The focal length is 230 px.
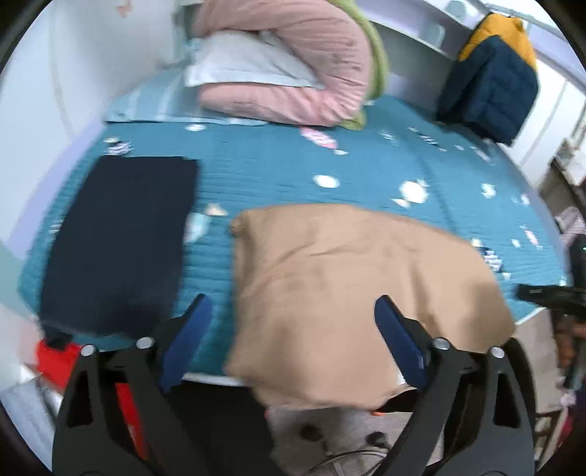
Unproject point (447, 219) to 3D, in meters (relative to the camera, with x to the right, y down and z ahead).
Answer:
(0.372, -0.040, 0.448)

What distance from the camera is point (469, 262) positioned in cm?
29.7

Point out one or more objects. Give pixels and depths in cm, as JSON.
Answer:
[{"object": "folded dark navy garment", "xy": [121, 234], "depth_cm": 21.6}, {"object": "tan garment", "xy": [351, 290], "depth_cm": 22.4}, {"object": "teal bedspread", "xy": [278, 168], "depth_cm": 43.5}, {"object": "grey pillow", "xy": [293, 62], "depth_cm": 44.5}]

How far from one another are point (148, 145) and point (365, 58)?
1.912ft

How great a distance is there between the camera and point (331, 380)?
0.17 metres

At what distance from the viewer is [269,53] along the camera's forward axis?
422 mm

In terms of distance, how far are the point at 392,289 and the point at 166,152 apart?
495mm

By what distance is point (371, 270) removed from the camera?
0.805ft

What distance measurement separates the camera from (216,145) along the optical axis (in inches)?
17.68

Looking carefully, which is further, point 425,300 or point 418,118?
point 418,118

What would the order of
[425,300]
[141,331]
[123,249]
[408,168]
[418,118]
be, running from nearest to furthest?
[141,331] < [123,249] < [425,300] < [408,168] < [418,118]

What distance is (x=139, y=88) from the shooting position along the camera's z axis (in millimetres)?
436

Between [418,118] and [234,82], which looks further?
[418,118]

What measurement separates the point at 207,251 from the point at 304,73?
48.9 cm

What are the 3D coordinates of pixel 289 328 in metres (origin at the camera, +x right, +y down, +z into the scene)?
(-0.004, 0.085, 0.193)

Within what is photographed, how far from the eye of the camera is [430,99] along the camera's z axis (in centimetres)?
95.4

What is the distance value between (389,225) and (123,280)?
34.9cm

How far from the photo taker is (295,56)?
0.44 meters
